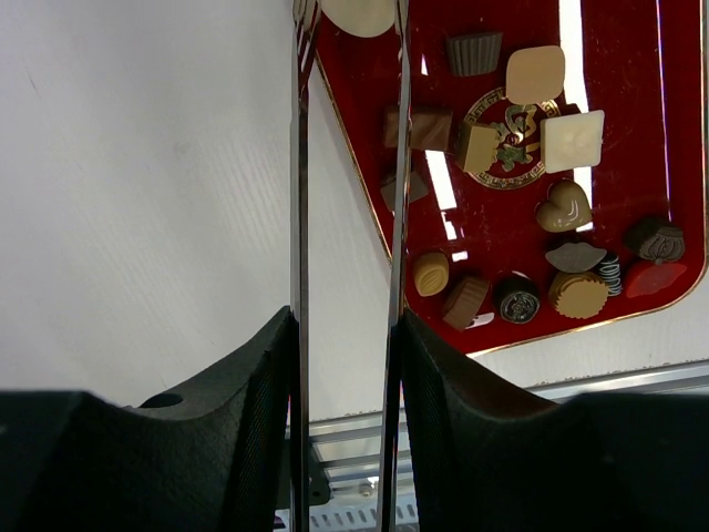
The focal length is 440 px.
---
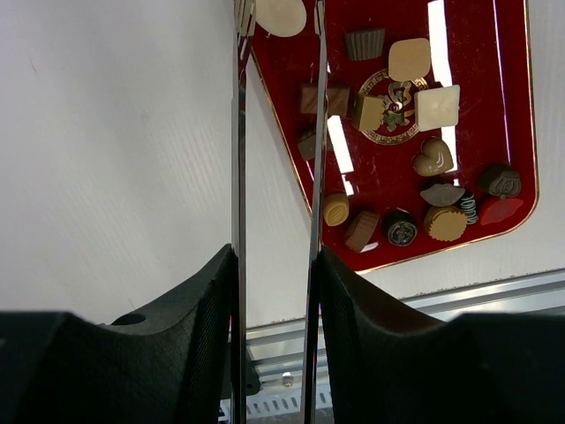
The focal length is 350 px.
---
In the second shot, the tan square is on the right.
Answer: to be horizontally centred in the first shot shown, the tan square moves left.
